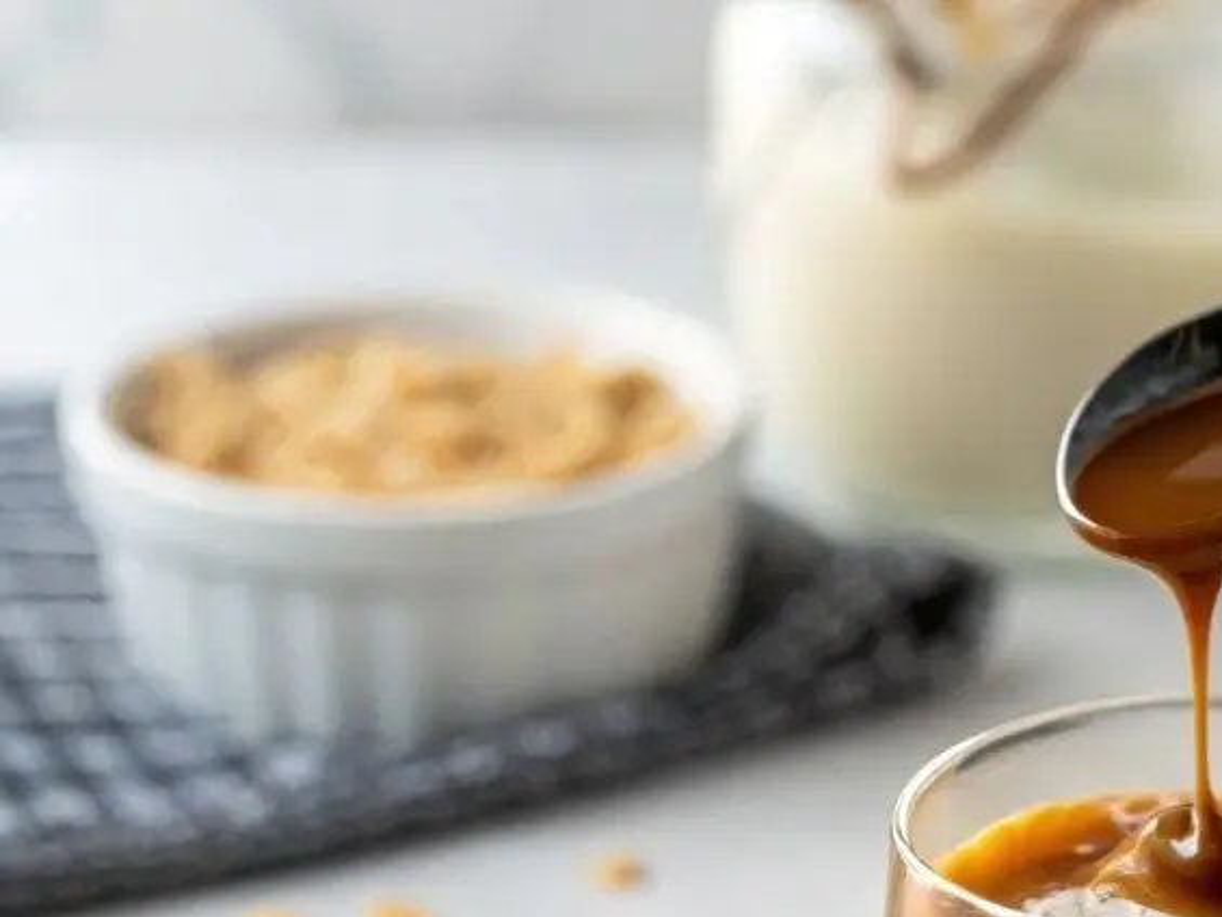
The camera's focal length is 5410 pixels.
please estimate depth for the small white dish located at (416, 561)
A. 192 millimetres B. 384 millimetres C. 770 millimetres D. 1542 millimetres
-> C. 770 millimetres
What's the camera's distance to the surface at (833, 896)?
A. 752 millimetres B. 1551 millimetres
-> A. 752 millimetres
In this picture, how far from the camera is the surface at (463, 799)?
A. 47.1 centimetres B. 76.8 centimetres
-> B. 76.8 centimetres
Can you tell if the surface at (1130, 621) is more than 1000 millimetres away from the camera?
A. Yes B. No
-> B. No
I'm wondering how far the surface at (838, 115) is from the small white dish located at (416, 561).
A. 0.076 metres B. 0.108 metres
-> B. 0.108 metres
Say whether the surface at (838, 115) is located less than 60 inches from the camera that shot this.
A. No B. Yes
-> B. Yes
